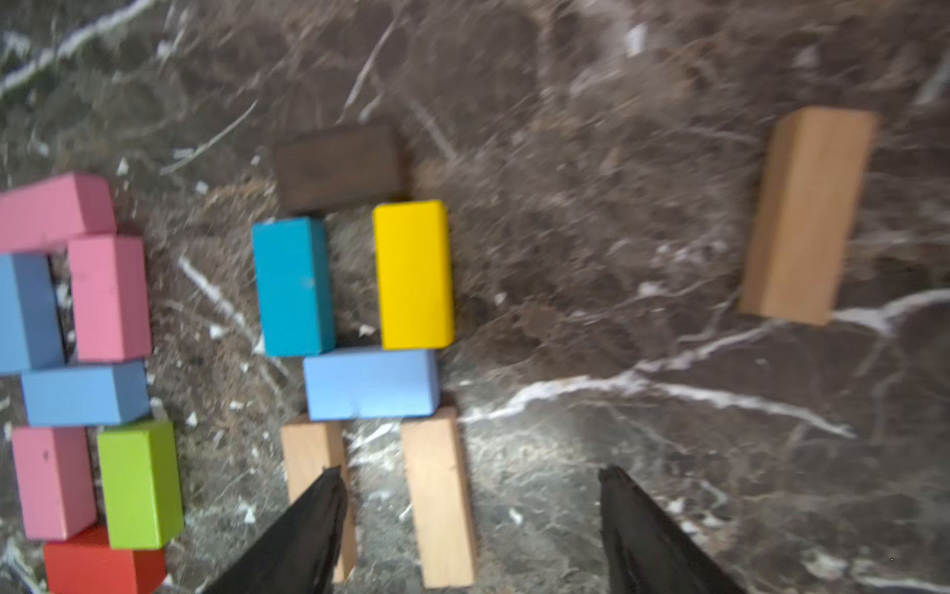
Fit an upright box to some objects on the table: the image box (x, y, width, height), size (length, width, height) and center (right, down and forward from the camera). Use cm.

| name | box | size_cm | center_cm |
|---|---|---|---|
| blue block | [252, 218, 83, 138] | [5.9, 3.2, 1.5] | [-8.7, -0.4, 16.4] |

